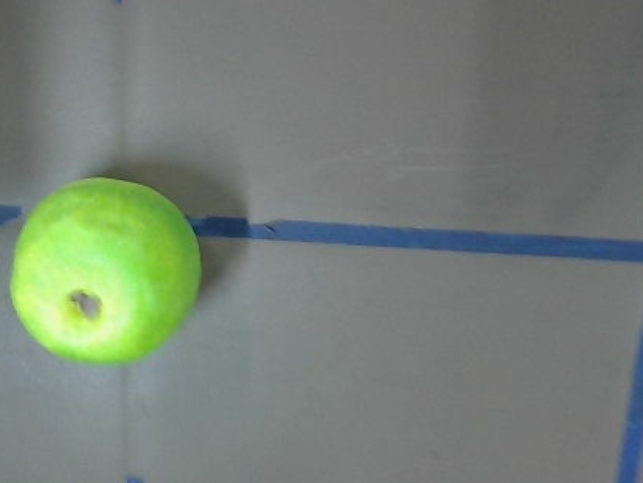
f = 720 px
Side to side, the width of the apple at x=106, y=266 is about 76 millimeters.
